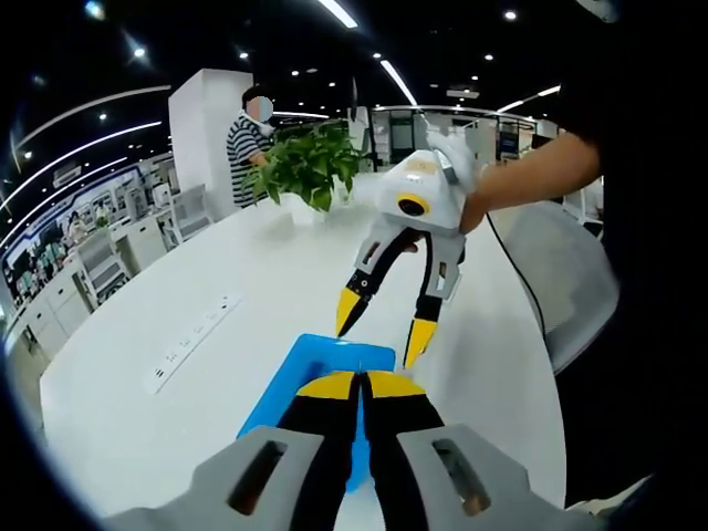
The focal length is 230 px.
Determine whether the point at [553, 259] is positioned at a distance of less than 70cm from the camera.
yes

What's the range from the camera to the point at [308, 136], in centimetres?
around 68.5cm

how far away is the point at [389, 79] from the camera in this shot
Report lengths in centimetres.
around 371.5cm

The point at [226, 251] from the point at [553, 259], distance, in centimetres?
around 88.0cm

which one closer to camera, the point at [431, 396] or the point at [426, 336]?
the point at [426, 336]

